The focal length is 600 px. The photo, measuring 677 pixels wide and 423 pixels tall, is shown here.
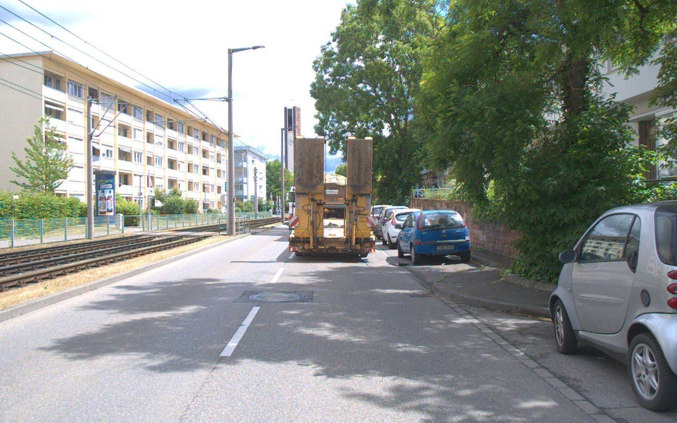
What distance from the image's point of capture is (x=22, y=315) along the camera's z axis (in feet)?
27.4

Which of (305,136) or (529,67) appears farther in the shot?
(305,136)

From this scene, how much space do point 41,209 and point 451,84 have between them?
112ft

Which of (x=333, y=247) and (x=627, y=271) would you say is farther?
(x=333, y=247)

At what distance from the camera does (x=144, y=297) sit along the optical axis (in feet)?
33.5

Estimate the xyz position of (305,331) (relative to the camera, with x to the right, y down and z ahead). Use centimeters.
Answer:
(-42, 145, 763)

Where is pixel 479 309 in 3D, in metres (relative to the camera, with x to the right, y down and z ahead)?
(2.16, 1.42, 9.19)

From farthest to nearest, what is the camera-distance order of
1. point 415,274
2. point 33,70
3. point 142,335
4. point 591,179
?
1. point 33,70
2. point 415,274
3. point 591,179
4. point 142,335

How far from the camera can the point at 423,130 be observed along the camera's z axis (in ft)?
35.9

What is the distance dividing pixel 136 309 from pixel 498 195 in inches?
230

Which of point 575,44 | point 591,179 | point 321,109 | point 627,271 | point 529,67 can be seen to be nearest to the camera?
point 627,271

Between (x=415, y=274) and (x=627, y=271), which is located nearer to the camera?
(x=627, y=271)

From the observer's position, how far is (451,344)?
6.89m

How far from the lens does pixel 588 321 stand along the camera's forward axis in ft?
20.0

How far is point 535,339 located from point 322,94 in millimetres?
32384

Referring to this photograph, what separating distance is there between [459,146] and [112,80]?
60.6m

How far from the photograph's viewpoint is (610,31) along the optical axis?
6264mm

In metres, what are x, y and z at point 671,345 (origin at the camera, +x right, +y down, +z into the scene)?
(2.47, 0.94, 4.46)

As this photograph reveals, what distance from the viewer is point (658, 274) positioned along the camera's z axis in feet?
15.4

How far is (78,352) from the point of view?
6.40m

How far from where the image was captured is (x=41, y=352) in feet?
21.0

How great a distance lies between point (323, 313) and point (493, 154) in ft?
12.0

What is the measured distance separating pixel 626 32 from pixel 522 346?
340 cm
